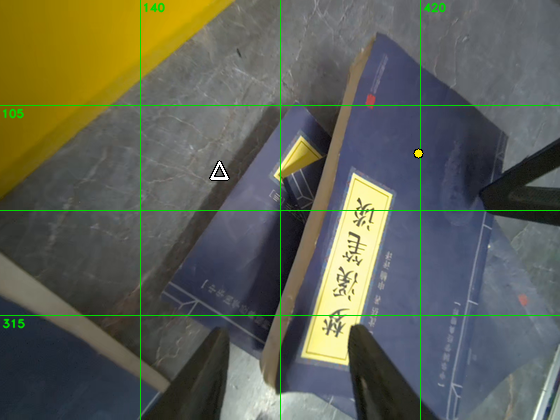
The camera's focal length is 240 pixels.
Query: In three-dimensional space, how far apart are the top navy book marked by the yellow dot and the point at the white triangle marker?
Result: Around 124mm.
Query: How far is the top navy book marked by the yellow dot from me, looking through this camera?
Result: Around 144mm.
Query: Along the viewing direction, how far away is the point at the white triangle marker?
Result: Around 151mm.
